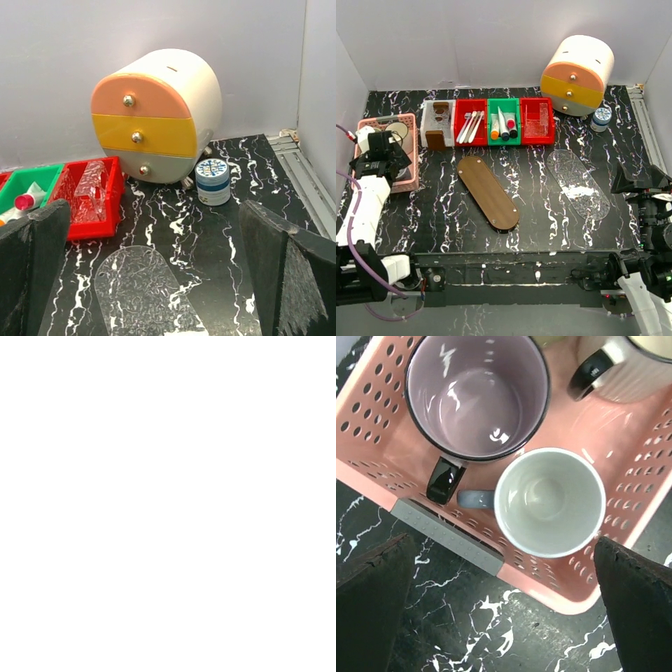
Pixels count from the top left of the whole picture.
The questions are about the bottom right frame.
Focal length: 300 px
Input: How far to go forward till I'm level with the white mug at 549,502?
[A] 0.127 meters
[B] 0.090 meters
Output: [B]
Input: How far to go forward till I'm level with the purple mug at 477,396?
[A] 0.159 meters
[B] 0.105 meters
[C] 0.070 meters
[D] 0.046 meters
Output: [A]
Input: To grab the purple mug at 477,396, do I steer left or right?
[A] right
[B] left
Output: [B]
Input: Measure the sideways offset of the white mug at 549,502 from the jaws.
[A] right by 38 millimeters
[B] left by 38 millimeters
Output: [A]
